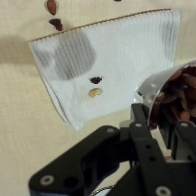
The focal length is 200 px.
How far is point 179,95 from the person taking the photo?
158 millimetres

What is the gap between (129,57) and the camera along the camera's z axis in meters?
0.329

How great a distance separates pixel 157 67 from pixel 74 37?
0.158m

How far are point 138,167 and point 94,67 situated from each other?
0.254 metres

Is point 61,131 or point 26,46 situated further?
point 61,131

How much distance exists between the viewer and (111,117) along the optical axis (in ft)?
1.415

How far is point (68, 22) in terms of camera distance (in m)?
0.286

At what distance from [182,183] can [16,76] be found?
0.302 m

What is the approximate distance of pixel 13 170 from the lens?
0.492 m

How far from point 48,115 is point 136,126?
0.294m

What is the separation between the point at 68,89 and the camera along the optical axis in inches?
13.46

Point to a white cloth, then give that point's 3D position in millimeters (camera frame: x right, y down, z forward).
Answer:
(128, 59), at (51, -64, 331)

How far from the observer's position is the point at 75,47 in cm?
30.0

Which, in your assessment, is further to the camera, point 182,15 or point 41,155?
point 41,155

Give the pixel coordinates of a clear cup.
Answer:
(155, 82)

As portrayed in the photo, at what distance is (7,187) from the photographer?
0.539 meters

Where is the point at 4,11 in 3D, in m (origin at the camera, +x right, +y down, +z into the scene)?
(-0.117, -0.109, 0.263)

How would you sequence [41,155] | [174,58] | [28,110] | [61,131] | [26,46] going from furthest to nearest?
[41,155] → [61,131] → [28,110] → [174,58] → [26,46]

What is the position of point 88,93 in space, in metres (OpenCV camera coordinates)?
(-0.016, -0.008, 0.360)
